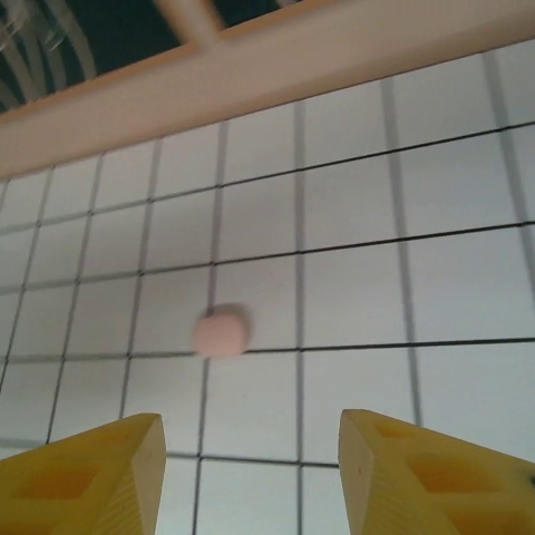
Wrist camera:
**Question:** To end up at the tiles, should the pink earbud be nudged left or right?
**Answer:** Right.

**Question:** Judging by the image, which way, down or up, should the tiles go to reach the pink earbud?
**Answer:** Down.

